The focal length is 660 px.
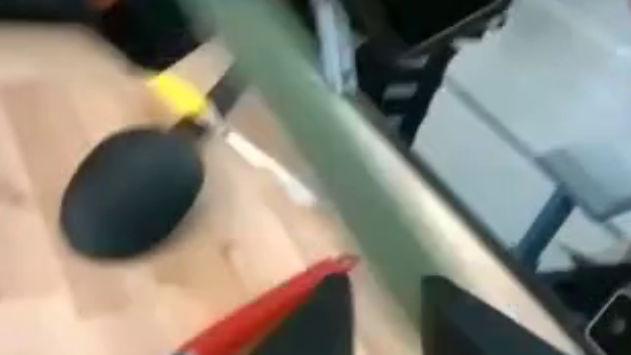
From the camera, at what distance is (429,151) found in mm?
2253

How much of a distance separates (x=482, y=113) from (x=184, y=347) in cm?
244.0

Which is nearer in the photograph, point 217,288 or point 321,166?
point 321,166

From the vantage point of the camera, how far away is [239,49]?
0.11m

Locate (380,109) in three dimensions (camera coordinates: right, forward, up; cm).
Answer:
(7.5, 76.2, 7.8)

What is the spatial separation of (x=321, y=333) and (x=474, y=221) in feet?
1.38

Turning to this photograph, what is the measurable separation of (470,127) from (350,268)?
2185 millimetres

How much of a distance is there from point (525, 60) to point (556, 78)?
0.569 ft

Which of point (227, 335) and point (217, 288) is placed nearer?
point (227, 335)

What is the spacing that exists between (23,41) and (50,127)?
108mm

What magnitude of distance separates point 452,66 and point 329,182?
9.518 feet

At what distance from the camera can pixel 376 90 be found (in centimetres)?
74.5

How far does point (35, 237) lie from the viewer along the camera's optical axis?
35.1cm

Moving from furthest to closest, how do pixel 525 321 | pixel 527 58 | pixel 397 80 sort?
pixel 527 58 → pixel 397 80 → pixel 525 321

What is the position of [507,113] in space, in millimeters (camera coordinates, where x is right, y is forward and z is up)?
(784, 2687, 262)

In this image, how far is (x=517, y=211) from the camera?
2.11 metres

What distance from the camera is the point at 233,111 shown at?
20.05 inches

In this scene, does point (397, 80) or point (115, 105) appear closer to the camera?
point (115, 105)

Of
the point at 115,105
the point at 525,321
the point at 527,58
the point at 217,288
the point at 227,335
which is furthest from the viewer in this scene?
the point at 527,58

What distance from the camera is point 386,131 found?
0.55 meters

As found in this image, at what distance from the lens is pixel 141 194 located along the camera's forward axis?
0.37 m

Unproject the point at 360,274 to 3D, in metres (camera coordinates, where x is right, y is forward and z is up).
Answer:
(0.028, 0.402, -0.059)

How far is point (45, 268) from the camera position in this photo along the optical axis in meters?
0.34
